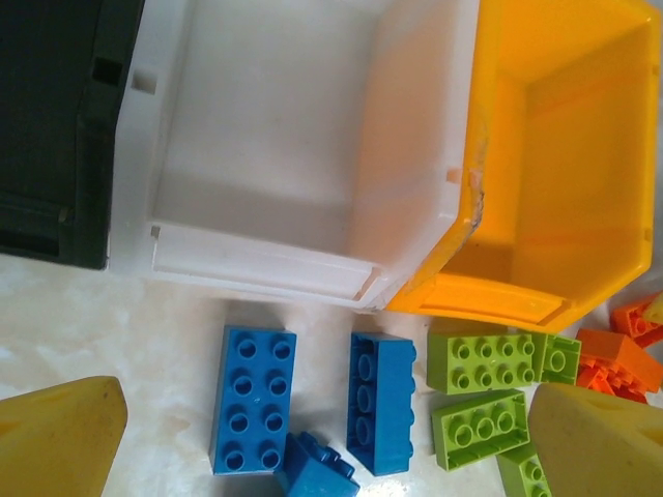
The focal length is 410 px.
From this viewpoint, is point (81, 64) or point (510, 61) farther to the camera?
point (510, 61)

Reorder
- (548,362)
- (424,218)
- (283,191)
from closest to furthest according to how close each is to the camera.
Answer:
(424,218)
(283,191)
(548,362)

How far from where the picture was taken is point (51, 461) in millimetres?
71

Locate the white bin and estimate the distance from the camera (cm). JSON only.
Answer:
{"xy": [281, 145], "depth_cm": 21.3}

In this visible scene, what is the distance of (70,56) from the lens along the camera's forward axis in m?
0.18

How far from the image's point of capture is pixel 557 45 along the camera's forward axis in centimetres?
23.8

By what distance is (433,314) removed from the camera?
0.21m

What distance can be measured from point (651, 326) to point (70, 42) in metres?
0.40

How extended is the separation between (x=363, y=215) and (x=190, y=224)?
0.284 ft

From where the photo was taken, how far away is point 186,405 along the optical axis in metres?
0.19

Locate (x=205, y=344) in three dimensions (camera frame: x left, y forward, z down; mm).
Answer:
(57, 196, 44)

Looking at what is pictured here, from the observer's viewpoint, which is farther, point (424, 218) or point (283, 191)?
point (283, 191)

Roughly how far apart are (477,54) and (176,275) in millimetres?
151

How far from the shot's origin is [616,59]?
0.737 feet

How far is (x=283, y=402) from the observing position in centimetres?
18.8

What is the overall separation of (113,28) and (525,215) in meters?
0.25

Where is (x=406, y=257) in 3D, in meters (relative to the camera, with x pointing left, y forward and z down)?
(-0.035, 0.175, 0.002)

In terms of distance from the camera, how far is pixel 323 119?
223 mm

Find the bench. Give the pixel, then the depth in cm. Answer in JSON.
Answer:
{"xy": [105, 331], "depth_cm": 18.0}
